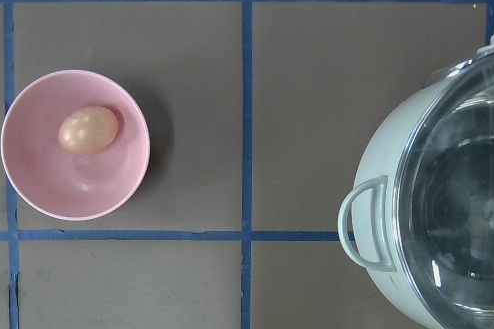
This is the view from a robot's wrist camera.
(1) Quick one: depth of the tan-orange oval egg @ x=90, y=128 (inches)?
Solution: 17 inches
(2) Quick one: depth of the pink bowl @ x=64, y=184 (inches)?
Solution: 18 inches
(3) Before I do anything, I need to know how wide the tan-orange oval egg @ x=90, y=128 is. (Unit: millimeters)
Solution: 53 millimeters
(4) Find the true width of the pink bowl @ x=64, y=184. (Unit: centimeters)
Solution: 13 centimeters
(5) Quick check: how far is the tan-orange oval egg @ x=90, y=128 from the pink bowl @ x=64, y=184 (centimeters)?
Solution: 6 centimeters
